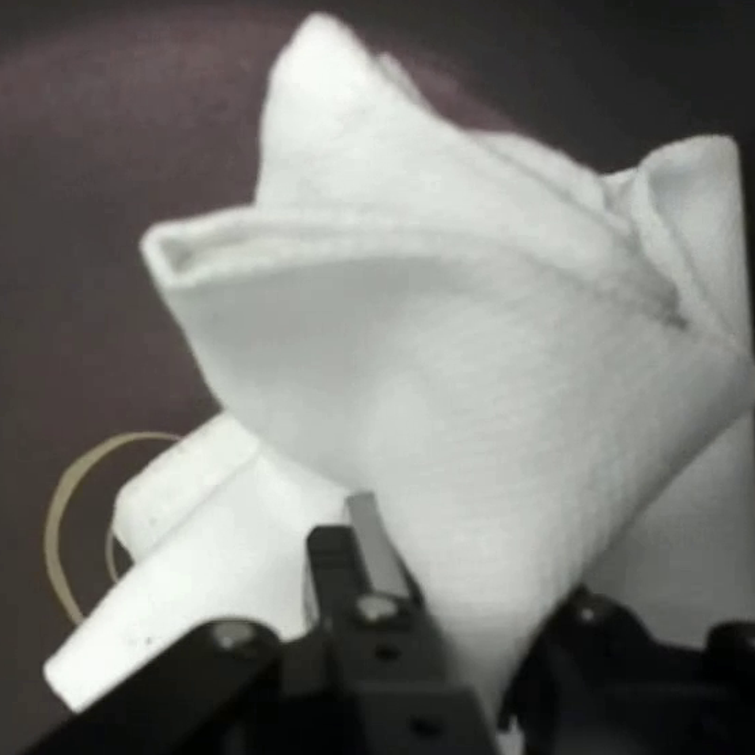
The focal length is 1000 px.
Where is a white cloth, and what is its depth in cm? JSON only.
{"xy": [508, 371], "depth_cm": 13.3}
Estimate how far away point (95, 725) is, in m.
0.103
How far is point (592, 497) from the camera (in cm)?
13.0
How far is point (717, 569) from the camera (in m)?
0.161
